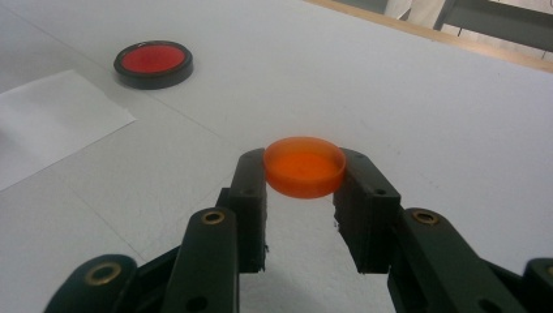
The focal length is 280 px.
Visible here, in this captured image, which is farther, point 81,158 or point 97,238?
point 81,158

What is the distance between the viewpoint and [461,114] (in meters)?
0.246

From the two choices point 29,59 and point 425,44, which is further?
point 425,44

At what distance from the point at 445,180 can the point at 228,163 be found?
14.8 centimetres

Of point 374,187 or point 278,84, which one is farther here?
point 278,84

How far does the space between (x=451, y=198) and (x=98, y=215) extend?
216 mm

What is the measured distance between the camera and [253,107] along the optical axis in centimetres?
23.7

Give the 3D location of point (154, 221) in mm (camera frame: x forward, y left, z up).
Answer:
(160, 69, -37)

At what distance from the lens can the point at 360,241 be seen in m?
0.075

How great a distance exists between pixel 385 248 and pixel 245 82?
0.216m

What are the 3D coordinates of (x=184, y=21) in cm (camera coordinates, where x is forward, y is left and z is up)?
(35.0, 11.3, 16.7)

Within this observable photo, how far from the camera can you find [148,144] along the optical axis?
0.202 meters

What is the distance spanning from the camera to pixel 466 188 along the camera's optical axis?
18.9 cm

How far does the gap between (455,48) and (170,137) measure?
0.336m

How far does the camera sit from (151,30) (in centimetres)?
32.7

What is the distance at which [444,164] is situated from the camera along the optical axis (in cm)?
20.3

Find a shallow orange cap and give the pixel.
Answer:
(303, 164)

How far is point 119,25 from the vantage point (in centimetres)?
33.1
